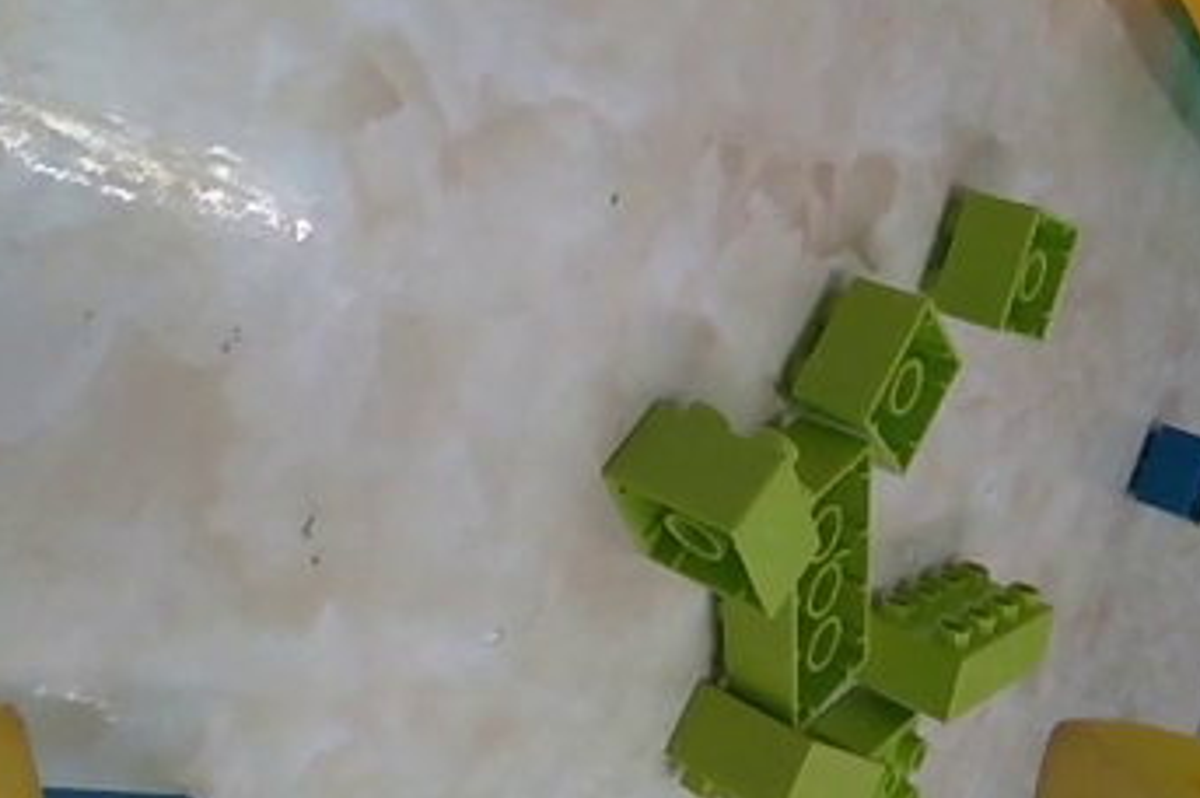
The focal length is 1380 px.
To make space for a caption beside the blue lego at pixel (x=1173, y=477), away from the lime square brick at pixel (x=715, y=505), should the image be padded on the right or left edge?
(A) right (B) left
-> (A) right
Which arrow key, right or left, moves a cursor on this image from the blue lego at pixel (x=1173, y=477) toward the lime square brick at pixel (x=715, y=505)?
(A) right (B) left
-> (B) left
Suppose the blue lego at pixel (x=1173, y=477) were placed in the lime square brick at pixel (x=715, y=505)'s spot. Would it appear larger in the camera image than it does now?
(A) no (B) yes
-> (B) yes
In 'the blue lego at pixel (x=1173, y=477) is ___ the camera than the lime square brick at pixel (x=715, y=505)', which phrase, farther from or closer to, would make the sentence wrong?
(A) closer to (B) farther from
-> (A) closer to
